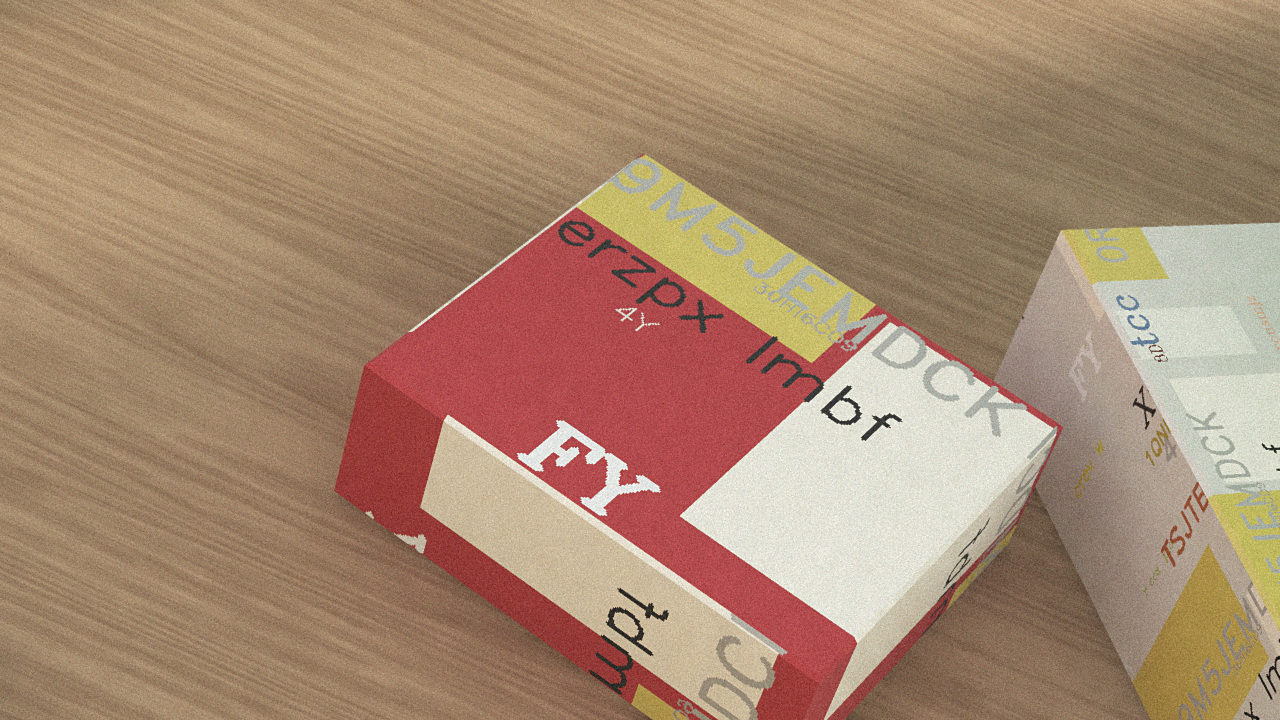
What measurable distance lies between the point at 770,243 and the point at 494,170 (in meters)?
0.066

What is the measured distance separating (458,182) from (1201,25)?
0.579 feet

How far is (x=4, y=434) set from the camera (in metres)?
0.461

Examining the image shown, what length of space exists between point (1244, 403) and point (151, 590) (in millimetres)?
172

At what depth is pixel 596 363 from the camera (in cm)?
45.9

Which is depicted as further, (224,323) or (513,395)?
(224,323)

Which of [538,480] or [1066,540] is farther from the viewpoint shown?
[1066,540]

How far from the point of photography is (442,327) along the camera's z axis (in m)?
0.457

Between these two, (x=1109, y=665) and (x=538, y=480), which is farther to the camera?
(x=1109, y=665)

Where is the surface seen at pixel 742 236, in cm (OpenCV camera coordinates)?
(1.7, -2.0, 48.9)

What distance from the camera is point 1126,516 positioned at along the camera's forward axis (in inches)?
18.82

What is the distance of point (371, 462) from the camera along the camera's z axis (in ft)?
1.506

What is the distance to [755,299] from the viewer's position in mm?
479

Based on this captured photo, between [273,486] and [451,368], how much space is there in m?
0.037

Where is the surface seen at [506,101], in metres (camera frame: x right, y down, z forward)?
(-0.024, -0.047, 0.547)

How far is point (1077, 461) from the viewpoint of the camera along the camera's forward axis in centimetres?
49.2

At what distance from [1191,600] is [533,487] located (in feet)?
0.343

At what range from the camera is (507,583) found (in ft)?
1.490

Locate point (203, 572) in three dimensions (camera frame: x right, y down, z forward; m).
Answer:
(-0.066, 0.032, 0.451)

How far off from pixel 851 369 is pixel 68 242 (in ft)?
0.431

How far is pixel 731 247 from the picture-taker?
486 millimetres
